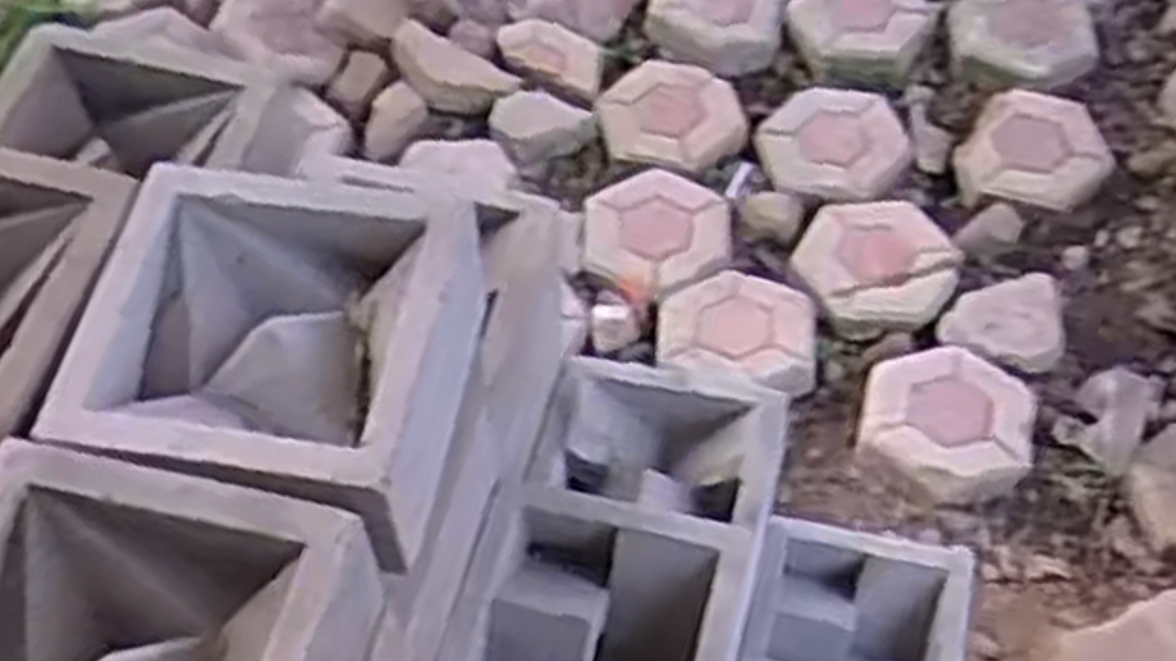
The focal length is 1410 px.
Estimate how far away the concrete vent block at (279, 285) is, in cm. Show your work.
Edges: (102, 270), (463, 402)
True size ≈ 22.0 cm
Apparent size = √((463 − 102)² + (402 − 270)²) = 384 px
Depth = focal length × true size / apparent size = 1410 × 22.0 / 384 = 80.8 cm
